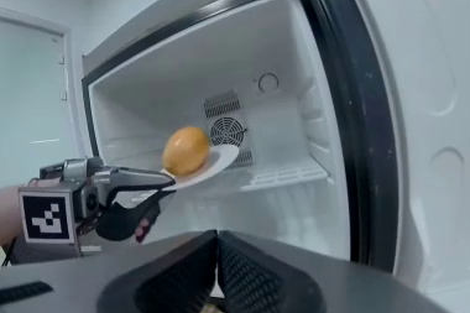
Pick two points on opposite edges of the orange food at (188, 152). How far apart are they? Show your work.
True size ≈ 6.0 cm
Edges: (167, 142), (204, 160)
Apparent size = √((204 − 167)² + (160 − 142)²) = 41 px
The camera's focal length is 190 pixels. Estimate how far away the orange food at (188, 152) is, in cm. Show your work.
Depth = focal length × true size / apparent size = 190 × 6.0 / 41 = 27.8 cm
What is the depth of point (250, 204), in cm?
43.3
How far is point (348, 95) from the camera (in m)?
0.146
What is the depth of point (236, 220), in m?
0.446
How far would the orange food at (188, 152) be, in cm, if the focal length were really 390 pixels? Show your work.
Depth = focal length × true size / apparent size = 390 × 6.0 / 41 = 57.1 cm
